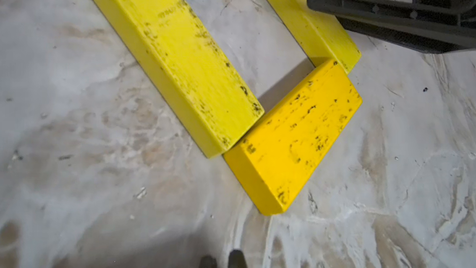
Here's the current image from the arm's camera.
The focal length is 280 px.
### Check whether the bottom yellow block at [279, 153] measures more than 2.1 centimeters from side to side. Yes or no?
Yes

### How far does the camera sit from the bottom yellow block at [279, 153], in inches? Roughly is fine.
5 inches

